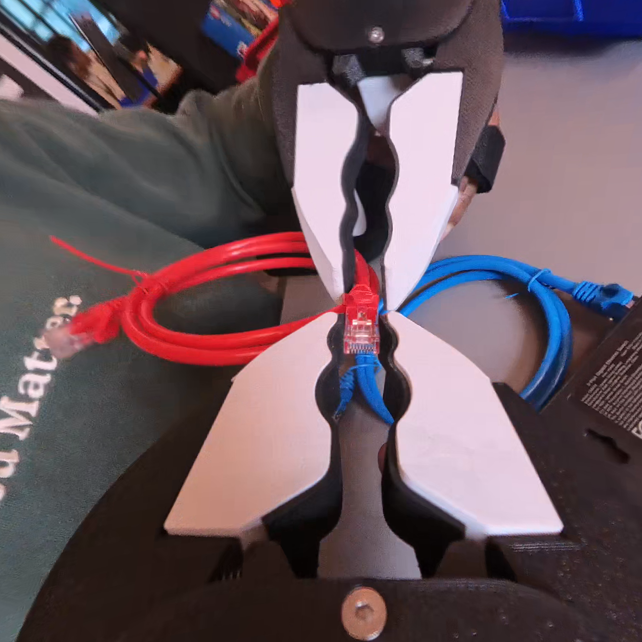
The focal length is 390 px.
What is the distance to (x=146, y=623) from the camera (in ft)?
0.162

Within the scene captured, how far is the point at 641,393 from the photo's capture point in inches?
5.07

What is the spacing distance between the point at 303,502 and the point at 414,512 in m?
0.020

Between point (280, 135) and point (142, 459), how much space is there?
0.467ft

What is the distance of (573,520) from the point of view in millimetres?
58

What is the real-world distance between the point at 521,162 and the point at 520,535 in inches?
10.75

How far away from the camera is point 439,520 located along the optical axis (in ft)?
0.205

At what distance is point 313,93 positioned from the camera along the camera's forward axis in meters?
0.167

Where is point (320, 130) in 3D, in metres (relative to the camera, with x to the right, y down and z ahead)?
(0.001, -0.078, 0.166)

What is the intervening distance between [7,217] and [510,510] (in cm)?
32.3

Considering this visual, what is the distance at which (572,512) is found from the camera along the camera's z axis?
59mm

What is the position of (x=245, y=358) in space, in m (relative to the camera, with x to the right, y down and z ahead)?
(-0.027, 0.015, 0.148)

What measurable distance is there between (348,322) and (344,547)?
0.138m

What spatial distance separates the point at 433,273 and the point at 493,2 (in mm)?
134

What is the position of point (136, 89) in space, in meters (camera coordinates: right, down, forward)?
(-0.901, -1.158, 2.156)

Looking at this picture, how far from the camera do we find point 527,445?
0.072 meters

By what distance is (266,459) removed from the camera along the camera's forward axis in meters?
0.076

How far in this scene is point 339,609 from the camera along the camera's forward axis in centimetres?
4.8
